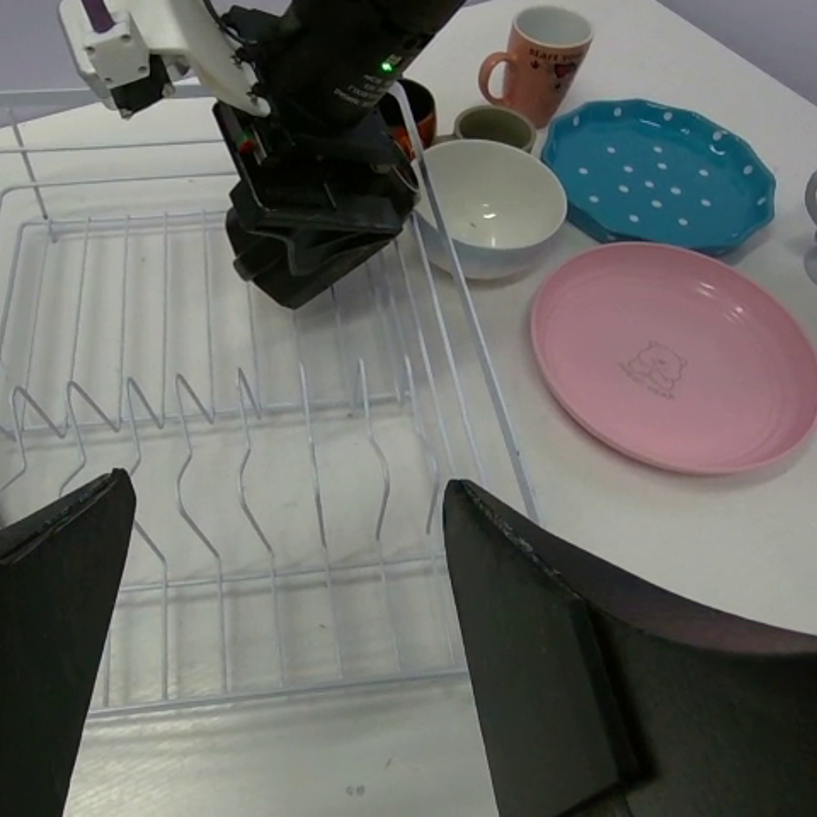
Is the pink plate @ (x=664, y=349) closer to the image's left edge than to its right edge? Return JSON. -> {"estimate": "no"}
If the pink plate @ (x=664, y=349) were pushed to the left in the image, would it end up nearer the photo's centre? Return JSON. -> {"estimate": "yes"}
